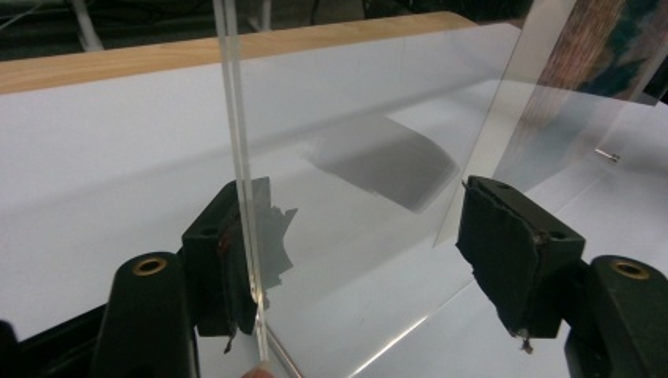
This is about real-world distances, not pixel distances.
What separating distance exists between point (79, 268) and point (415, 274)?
0.542 ft

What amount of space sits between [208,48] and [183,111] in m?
0.14

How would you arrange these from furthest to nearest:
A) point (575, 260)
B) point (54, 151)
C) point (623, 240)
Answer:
point (623, 240)
point (54, 151)
point (575, 260)

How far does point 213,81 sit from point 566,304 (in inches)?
11.06

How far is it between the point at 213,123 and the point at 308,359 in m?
0.17

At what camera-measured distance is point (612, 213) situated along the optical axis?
10.10 inches

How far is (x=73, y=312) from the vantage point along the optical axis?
0.473 ft

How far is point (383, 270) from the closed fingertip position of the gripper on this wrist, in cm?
8.7

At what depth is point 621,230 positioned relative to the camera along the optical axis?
9.66 inches

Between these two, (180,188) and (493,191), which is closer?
(493,191)

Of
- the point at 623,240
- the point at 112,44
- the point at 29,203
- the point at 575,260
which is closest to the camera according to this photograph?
the point at 575,260

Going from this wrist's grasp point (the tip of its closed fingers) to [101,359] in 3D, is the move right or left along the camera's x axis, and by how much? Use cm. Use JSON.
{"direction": "left", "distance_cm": 4.3}

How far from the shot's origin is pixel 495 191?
8.9 centimetres

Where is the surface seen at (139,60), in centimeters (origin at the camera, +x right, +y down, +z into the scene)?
(-18.1, -12.0, 31.6)

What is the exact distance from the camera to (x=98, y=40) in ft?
4.52

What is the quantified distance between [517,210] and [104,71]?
34.2 cm

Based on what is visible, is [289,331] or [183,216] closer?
[289,331]

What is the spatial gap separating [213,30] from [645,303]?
1.99 meters

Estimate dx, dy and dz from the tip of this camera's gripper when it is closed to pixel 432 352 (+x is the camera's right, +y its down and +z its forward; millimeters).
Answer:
(36, 75, 48)

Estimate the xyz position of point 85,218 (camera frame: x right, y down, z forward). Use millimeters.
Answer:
(-128, 15, 175)

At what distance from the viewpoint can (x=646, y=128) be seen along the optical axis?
371mm

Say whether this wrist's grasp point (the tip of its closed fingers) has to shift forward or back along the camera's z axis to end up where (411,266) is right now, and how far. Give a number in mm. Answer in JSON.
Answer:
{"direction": "forward", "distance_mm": 79}

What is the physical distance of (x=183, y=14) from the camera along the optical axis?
1.78 metres

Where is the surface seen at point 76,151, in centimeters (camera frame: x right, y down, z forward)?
(-15.5, -2.3, 20.4)

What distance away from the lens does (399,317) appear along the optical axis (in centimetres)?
16.9

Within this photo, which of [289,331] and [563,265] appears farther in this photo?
[289,331]

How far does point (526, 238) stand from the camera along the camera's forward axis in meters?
0.07
